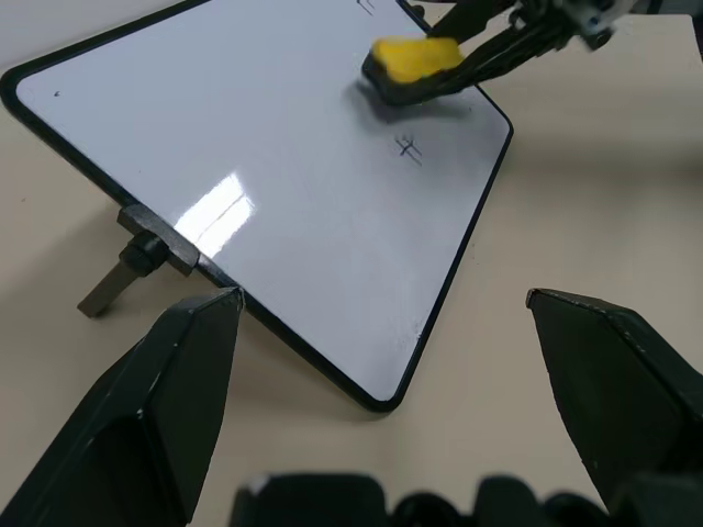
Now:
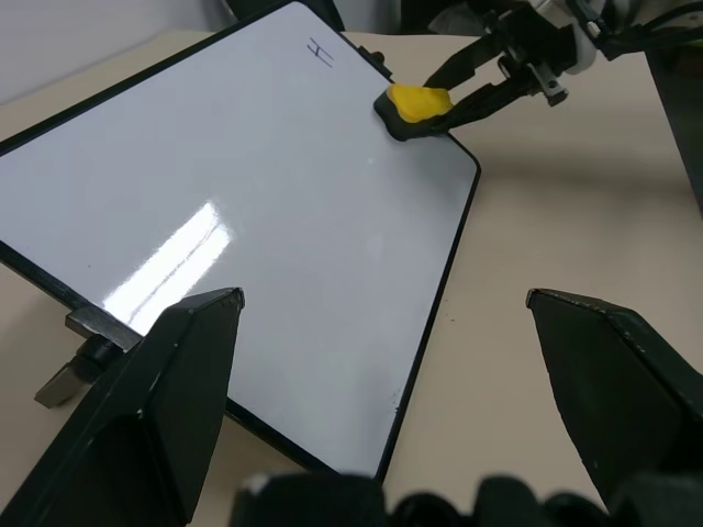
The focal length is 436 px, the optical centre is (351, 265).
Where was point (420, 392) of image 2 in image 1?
[434, 346]
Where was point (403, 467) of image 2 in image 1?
[412, 413]
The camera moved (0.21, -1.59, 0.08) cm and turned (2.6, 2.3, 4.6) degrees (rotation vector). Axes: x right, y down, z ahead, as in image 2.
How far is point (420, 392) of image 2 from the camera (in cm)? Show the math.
Match in image 1: (434, 346)
Lens distortion: small
Corrected for the turn = (434, 346) rotated by (-2.6, -2.3, -4.6) degrees = (424, 360)
Parallax in y = 360 − 392 = -32 px
Pixels from centre = 360 − 265 = 95 px
Depth = (focal length × move down − pixels from centre × move ahead) / parallax = (436 × (-1.59) − 95 × 0.08) / (-32) = (-693.24 − 7.6) / (-32) = -700.84 / (-32) = 21.9 cm
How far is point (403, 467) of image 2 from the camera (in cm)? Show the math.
Match in image 1: (412, 413)
Lens distortion: small
Corrected for the turn = (412, 413) rotated by (-2.6, -2.3, -4.6) degrees = (408, 430)
Parallax in y = 430 − 467 = -37 px
Pixels from centre = 430 − 265 = 165 px
Depth = (focal length × move down − pixels from centre × move ahead) / parallax = (436 × (-1.59) − 165 × 0.08) / (-37) = (-693.24 − 13.2) / (-37) = -706.44 / (-37) = 19.1 cm
